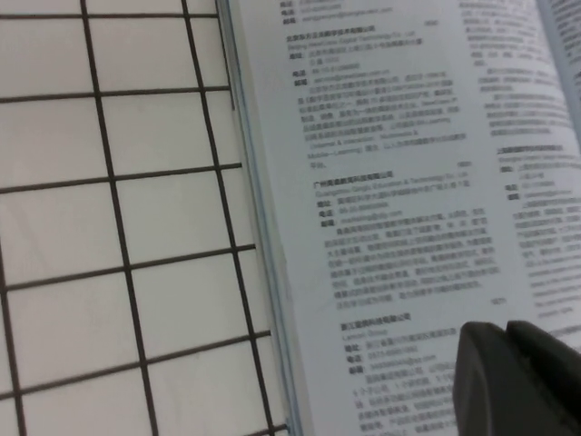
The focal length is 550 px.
Input: Who is nearer to the camera, the spot at pixel (201, 280) or the spot at pixel (404, 157)?
A) the spot at pixel (404, 157)
B) the spot at pixel (201, 280)
Output: B
Input: Which of these two is further from the camera: the spot at pixel (343, 133), the spot at pixel (78, 102)?
A) the spot at pixel (78, 102)
B) the spot at pixel (343, 133)
Output: B
Input: From the camera, how far is the spot at pixel (242, 141)?
A) 538 millimetres
B) 288 millimetres
Output: B
Input: How far is the spot at pixel (118, 282) from me, looking through this camera?
A) 252 millimetres
B) 171 millimetres
C) 373 millimetres
Output: A
Input: In this picture, how far from the camera is the spot at pixel (142, 162)?
A) 77 millimetres
B) 268 millimetres
C) 177 millimetres
D) 116 millimetres
Output: B
